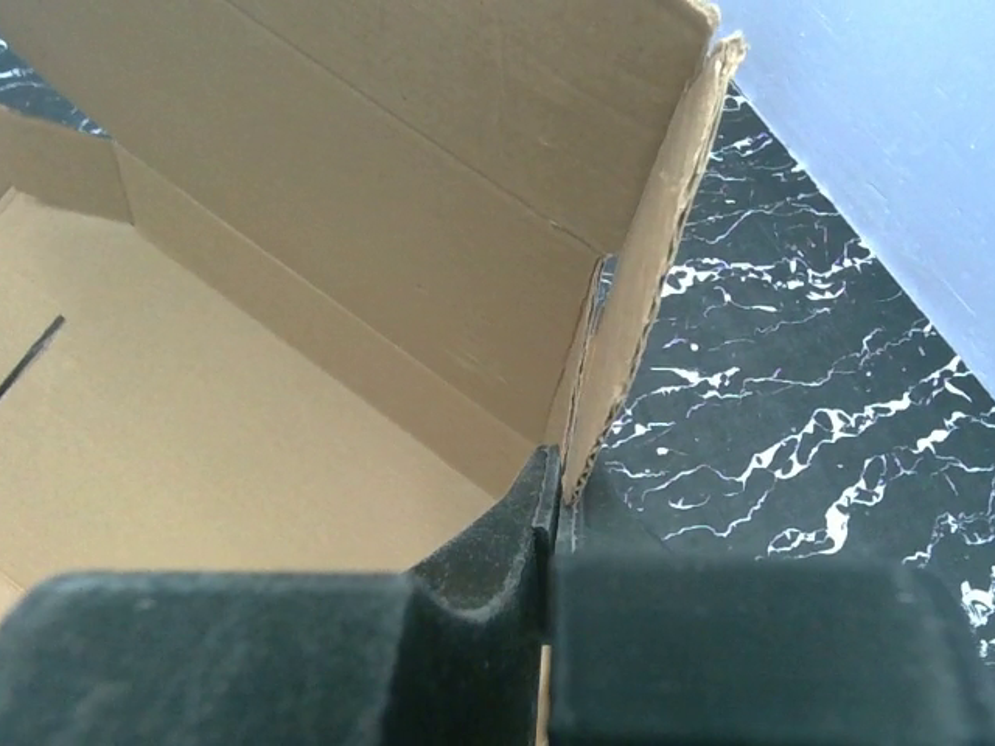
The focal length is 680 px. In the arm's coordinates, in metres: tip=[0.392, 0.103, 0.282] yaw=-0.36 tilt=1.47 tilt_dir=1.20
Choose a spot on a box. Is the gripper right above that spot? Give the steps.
Box: at (275, 341)
Spot straight below the gripper: (521, 685)
Gap right in the image ≈ -0.143 m
Gap up in the image ≈ 0.153 m
Image right, in the arm's axes = (cos(yaw), sin(yaw)) = (cos(-0.36), sin(-0.36)) = (0.936, -0.352)
Image up, in the arm's axes = (-sin(yaw), cos(yaw)) = (0.352, 0.936)
Move = gap right × image right + gap up × image up = -0.143 × (0.936, -0.352) + 0.153 × (0.352, 0.936) = (-0.080, 0.194) m
Goal = tip + move = (0.392, 0.103) + (-0.080, 0.194) = (0.312, 0.297) m
Length of the move = √((-0.080)² + 0.194²) = 0.210 m
Lined up (within 0.02 m)? 0.210 ≥ 0.02, so no
